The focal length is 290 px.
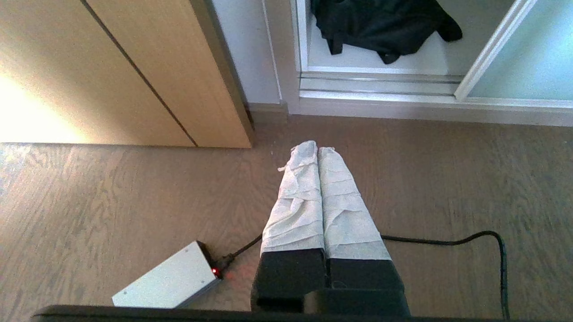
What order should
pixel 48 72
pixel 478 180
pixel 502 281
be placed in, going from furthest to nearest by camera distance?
1. pixel 478 180
2. pixel 502 281
3. pixel 48 72

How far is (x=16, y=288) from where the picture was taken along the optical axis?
708 mm

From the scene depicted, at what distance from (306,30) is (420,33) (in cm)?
31.1

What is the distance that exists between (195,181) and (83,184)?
12.75 inches

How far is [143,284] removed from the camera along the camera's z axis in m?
0.634

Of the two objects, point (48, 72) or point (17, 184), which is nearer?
point (48, 72)

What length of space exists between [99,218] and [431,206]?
2.836 feet

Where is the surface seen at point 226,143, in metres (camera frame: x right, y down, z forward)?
(-0.167, -0.060, 0.787)

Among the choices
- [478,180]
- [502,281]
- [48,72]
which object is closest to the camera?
[48,72]

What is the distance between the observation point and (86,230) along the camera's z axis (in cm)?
75.5

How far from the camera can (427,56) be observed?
2.677 feet

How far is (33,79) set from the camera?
57.2 centimetres

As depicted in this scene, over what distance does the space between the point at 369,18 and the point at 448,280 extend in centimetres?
66.4

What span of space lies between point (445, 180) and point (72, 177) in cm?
103.0

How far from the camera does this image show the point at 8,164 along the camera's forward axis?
0.854 m

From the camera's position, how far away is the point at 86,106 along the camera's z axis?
0.647 metres

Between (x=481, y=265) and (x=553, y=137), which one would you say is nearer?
(x=481, y=265)

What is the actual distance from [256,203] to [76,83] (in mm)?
468

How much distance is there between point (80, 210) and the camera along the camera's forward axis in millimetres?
780

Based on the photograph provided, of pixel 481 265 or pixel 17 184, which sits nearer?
pixel 481 265

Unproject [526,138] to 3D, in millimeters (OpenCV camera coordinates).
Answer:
(647, -73, 782)

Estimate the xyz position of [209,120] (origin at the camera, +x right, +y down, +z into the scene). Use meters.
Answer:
(-0.184, -0.106, 0.679)

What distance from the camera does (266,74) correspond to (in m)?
0.703
